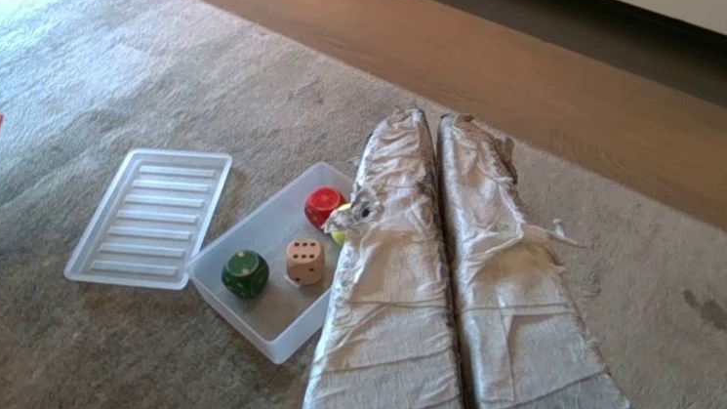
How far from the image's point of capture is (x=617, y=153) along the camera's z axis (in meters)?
1.09

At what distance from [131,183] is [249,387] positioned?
43.6 centimetres

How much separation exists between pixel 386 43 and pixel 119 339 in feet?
2.62

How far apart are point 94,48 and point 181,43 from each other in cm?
18.8

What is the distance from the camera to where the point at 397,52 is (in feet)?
4.30

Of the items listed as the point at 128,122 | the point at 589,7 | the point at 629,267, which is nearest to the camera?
the point at 629,267

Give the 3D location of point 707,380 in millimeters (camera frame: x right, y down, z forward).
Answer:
(449, 229, 815)

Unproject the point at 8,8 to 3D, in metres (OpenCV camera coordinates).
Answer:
(-0.841, -0.464, 1.468)

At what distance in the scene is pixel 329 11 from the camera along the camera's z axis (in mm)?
1423

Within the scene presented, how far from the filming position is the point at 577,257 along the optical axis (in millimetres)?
944

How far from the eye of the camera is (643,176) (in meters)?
1.06

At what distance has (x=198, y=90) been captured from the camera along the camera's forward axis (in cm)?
123.7

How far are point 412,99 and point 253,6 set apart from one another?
1.707ft

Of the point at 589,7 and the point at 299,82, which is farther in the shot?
the point at 589,7

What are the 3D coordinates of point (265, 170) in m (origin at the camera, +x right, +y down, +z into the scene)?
(-0.169, -0.059, 1.085)

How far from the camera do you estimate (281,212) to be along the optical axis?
1.02 metres

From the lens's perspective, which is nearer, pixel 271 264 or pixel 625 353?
pixel 625 353

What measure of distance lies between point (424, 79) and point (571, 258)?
0.49 metres

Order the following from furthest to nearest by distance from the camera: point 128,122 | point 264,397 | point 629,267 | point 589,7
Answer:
point 589,7 > point 128,122 > point 629,267 > point 264,397

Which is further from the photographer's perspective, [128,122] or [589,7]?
[589,7]

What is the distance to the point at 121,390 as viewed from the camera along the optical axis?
83.2 centimetres

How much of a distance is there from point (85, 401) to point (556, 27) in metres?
1.15

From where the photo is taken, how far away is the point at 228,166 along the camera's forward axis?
108.1cm
